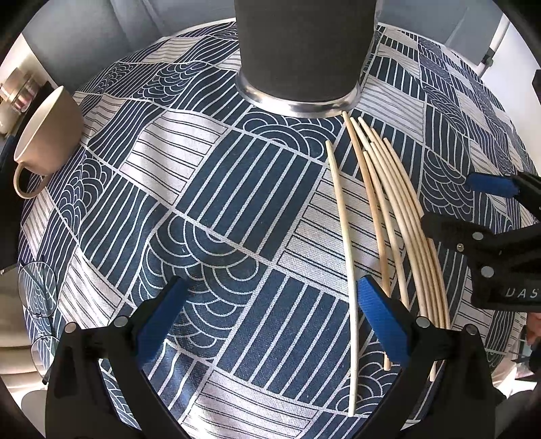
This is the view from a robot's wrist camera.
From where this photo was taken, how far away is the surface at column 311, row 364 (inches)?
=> Somewhere near 3.9 in.
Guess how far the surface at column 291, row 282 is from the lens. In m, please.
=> Roughly 0.115 m from the viewpoint.
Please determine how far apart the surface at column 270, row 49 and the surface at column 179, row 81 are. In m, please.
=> That's roughly 0.122 m.
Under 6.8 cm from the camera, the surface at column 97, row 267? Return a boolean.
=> false
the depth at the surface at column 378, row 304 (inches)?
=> It's roughly 3.2 in from the lens.
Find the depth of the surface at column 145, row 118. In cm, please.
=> The surface at column 145, row 118 sits about 15.5 cm away.
